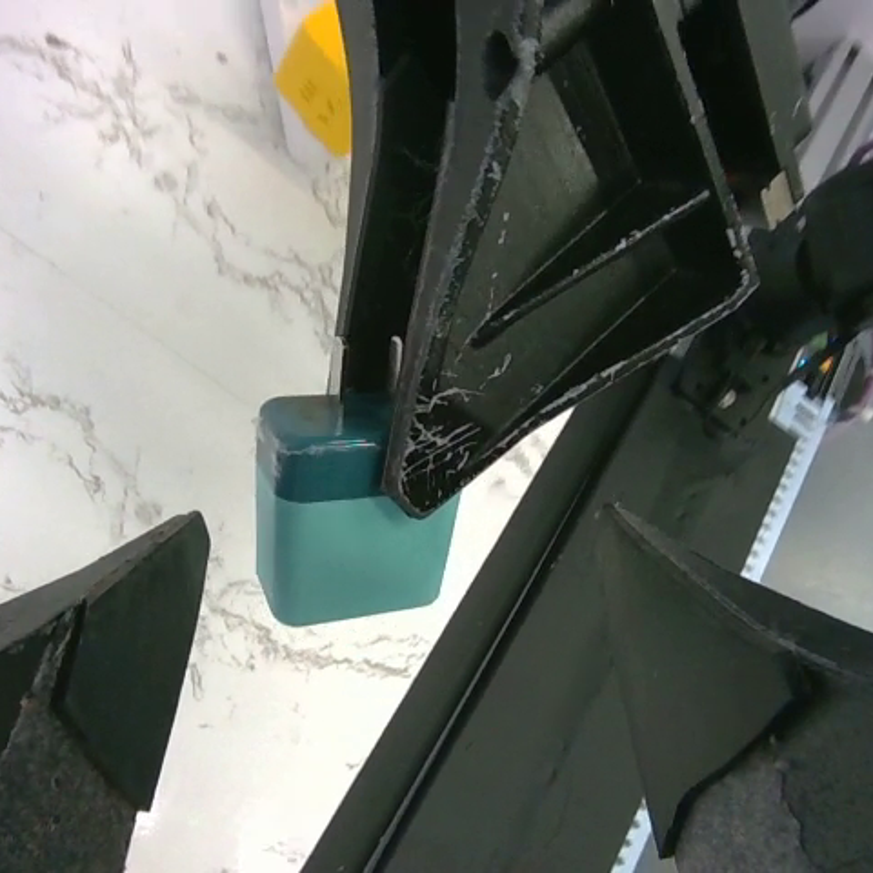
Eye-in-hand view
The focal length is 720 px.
> Scanning the photo bottom row first and moving up, which gets encountered later, the yellow socket block at (313, 68) or the teal plug?
The yellow socket block
> For the yellow socket block at (313, 68) to stay on its side of the gripper but get farther away, must it move left or right in the camera's view?
Left
> Is the gripper's horizontal pixel coordinate smaller or larger than the yellow socket block at (313, 68)'s, when x is measured from the left edge of the camera image?
Larger
